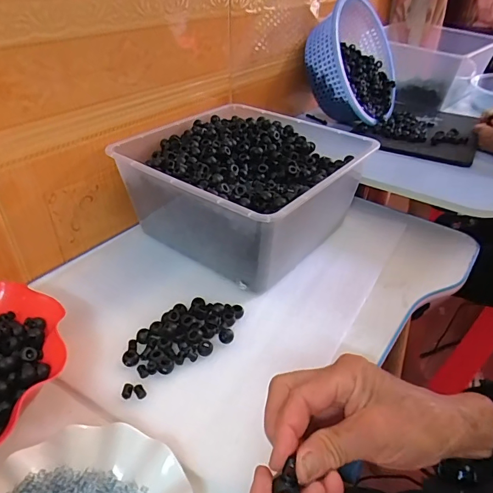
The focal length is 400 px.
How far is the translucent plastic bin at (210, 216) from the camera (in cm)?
62.6
